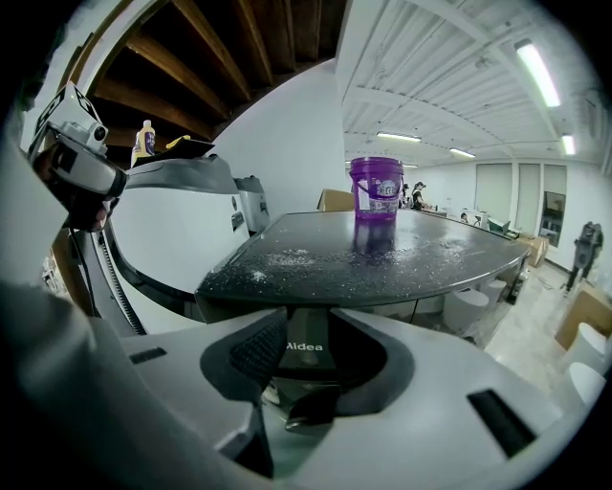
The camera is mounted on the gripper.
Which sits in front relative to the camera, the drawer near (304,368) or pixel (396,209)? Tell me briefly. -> That would be the drawer near (304,368).
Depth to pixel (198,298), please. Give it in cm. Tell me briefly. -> About 12.1cm.
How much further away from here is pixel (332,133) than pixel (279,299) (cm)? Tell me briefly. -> By about 126.0cm.
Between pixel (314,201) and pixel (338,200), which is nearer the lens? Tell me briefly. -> Pixel (338,200) is in front.
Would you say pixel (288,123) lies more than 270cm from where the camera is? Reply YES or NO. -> NO
